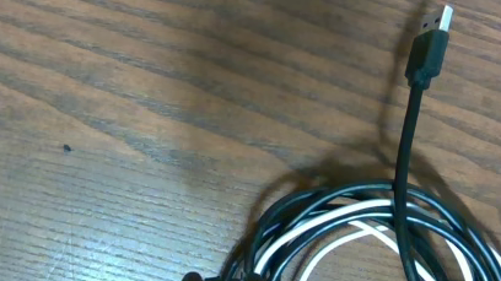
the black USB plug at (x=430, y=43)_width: 0.5 in
